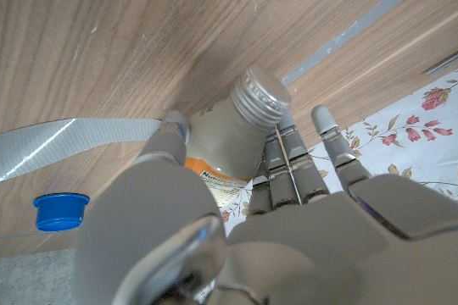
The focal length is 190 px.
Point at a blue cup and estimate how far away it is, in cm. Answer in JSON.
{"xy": [60, 210], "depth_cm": 34.4}
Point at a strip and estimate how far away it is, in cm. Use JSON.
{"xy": [56, 146], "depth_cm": 22.5}
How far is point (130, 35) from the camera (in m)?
0.16
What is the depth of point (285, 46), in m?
0.21
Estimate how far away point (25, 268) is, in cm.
59.5
